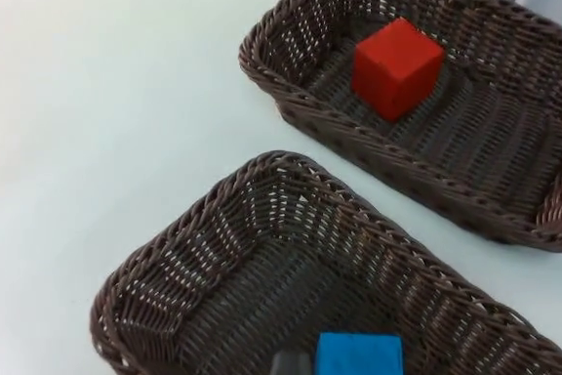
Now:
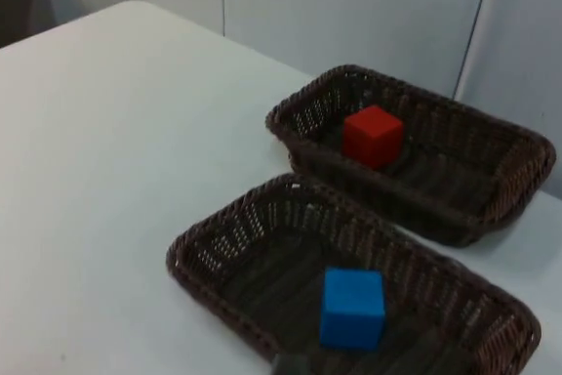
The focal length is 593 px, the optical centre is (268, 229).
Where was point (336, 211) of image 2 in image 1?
[340, 213]
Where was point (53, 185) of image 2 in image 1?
out of view
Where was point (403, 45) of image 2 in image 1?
out of view
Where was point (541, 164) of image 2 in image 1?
out of view
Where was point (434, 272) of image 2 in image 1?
[479, 329]
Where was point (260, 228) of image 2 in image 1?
[231, 236]
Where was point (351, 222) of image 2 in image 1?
[361, 233]
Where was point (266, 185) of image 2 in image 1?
[238, 175]
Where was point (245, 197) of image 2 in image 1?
[207, 201]
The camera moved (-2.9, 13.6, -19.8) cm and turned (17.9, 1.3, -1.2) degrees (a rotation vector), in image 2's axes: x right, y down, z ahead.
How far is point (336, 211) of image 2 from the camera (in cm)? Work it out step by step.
Match in image 1: (340, 213)
Lens distortion: small
Without the rotation = (340, 213) rotated by (-17.9, -1.3, 1.2) degrees = (327, 404)
Shift in y = 404 - 211 = 193 px
Pixels from centre = 404 - 229 = 175 px
Depth = (focal length * move down - pixels from centre * move ahead) / shift = (593 * 13.6 - 175 * (-19.8)) / 193 = (8064.8 - (-3465)) / 193 = 11529.8 / 193 = 59.7 cm
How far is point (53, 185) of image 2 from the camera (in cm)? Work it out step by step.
Match in image 1: out of view, so can't triangulate
Depth by eye ~ 68.8 cm
